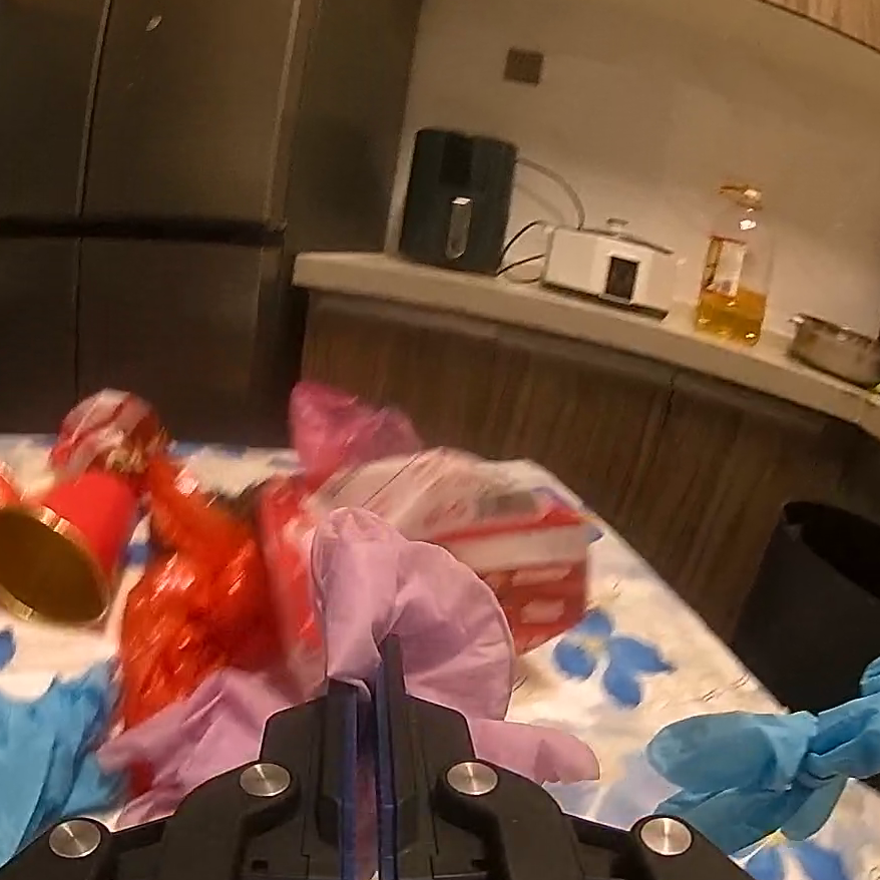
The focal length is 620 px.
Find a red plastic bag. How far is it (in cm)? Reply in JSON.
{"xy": [339, 429], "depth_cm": 45.2}
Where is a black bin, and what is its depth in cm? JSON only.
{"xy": [846, 592], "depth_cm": 31.9}
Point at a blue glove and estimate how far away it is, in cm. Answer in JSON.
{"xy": [796, 769], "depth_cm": 15.6}
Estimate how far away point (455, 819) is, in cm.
7.4
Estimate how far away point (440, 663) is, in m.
0.133
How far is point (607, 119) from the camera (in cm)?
118.0
